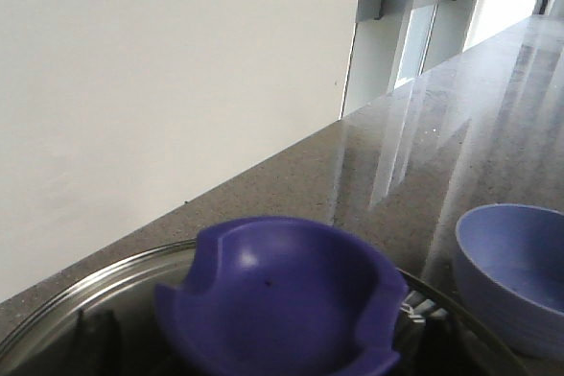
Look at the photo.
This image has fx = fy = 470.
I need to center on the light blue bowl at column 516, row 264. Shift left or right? right
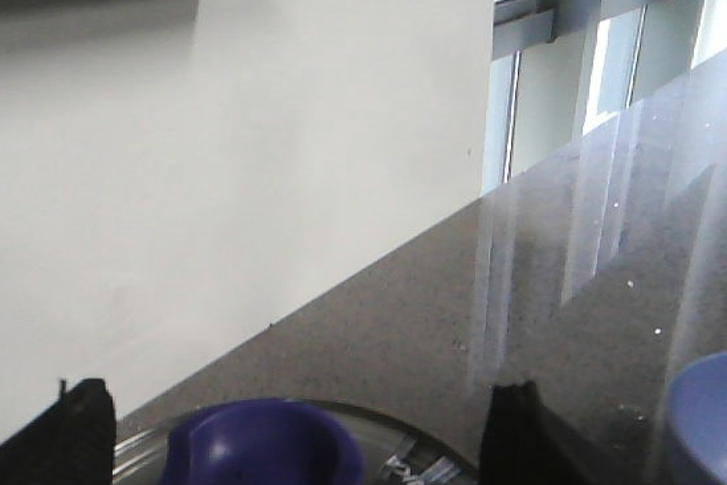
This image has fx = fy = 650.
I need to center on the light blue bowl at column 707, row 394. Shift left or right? right
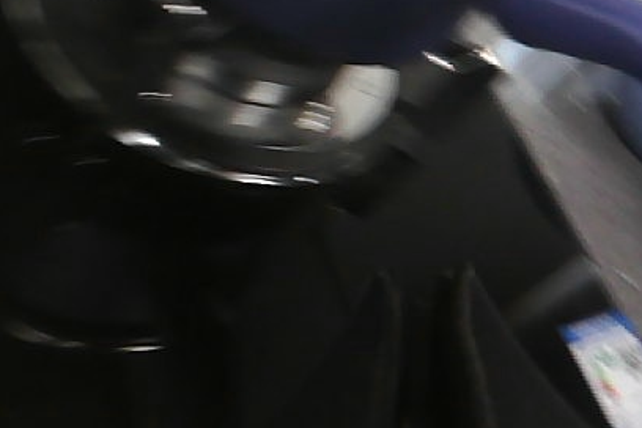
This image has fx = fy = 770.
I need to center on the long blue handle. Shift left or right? right
